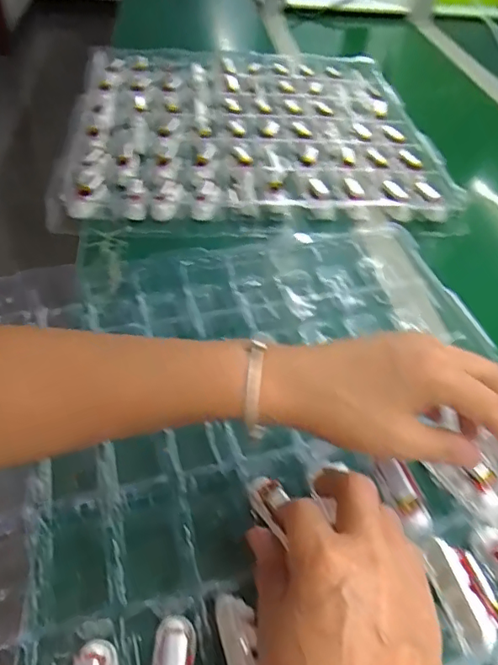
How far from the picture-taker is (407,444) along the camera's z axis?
0.28 m

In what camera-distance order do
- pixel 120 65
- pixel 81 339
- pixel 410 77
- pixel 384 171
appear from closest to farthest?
pixel 81 339, pixel 384 171, pixel 120 65, pixel 410 77

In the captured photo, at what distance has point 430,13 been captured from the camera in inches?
46.81

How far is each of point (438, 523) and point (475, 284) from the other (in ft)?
1.64

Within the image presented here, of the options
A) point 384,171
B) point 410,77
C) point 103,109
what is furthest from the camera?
point 410,77

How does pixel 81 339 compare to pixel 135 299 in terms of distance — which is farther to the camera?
pixel 135 299

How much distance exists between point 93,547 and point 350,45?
1360 mm

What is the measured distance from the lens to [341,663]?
0.691 ft

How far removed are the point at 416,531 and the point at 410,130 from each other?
559mm

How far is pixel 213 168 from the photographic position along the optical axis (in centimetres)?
64.1

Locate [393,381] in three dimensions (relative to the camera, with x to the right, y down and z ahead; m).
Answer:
(0.075, 0.025, 0.277)

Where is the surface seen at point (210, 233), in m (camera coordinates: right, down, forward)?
(-0.041, -0.106, 0.573)

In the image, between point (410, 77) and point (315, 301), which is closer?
point (315, 301)

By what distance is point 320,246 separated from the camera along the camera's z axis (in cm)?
53.8

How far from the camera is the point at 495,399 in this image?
284mm

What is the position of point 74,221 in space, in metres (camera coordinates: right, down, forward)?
(-0.186, -0.118, 0.568)

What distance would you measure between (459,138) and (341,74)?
1.613 feet

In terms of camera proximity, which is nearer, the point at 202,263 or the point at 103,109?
the point at 202,263

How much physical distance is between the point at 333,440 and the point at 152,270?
0.899 feet

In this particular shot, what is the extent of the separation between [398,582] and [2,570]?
0.780 feet

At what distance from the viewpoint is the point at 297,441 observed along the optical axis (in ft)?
1.19

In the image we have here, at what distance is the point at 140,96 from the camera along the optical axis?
782mm

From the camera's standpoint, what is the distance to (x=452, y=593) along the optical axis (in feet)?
1.02
